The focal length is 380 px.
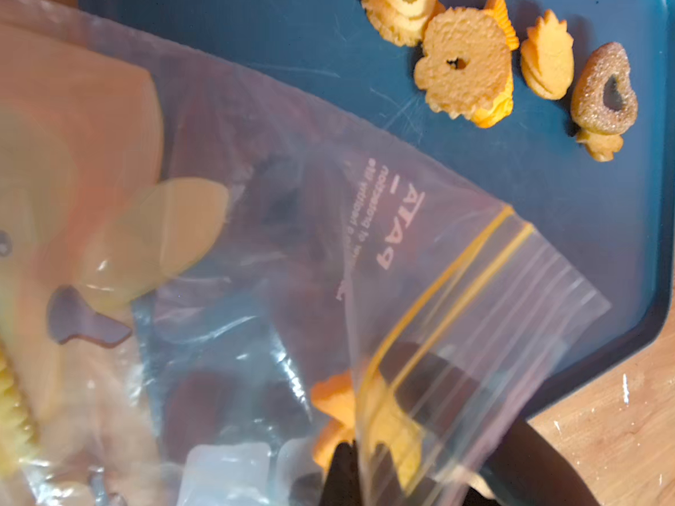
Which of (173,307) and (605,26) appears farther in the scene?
(605,26)

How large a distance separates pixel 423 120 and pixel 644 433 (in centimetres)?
36.4

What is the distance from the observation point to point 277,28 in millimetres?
146

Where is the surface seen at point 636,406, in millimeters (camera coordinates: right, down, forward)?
(267, 128, 324)

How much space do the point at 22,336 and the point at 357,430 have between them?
0.368 feet

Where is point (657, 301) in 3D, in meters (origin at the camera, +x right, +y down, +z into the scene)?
(0.275, 0.039, 0.309)

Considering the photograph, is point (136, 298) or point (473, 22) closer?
point (136, 298)

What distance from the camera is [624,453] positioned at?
0.323m

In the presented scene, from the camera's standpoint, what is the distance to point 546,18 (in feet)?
0.637

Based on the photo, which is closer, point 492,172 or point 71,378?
point 71,378

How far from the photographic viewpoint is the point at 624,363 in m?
0.307

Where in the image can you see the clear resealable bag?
(405, 246)

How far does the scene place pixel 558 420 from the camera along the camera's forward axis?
270 millimetres

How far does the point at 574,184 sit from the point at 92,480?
0.287m

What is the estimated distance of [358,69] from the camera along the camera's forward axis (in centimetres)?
16.3

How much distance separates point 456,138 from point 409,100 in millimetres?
33

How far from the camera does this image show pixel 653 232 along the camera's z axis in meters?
0.299

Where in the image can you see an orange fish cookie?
[333,400]

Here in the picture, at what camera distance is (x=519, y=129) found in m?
0.213
